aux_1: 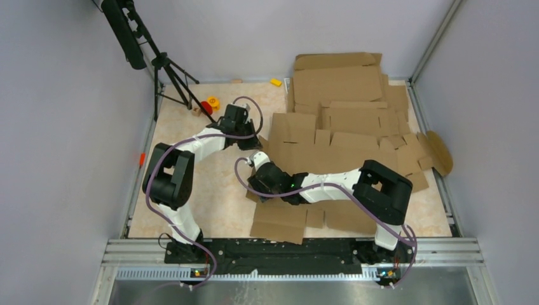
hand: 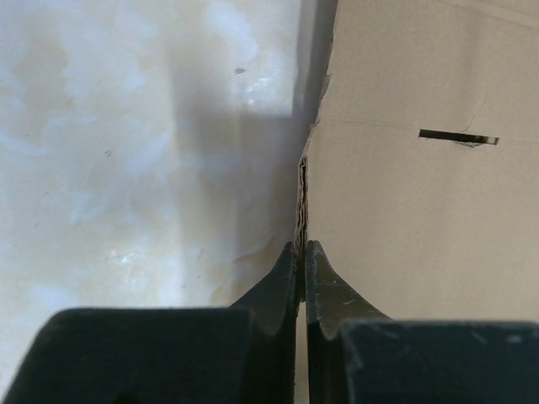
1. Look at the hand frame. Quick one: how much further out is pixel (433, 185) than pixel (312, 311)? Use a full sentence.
Subtracting the depth of pixel (312, 311) from that of pixel (433, 185) gives 12.6 cm.
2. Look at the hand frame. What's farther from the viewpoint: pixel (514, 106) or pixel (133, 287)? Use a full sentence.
Given pixel (514, 106) and pixel (133, 287), the farther one from the lens is pixel (514, 106).
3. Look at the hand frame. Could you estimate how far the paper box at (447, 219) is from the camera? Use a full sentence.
The camera sees the paper box at (447, 219) at a depth of 21.8 cm.
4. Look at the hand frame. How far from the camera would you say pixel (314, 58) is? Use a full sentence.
The range from the camera to pixel (314, 58) is 17.2 cm.
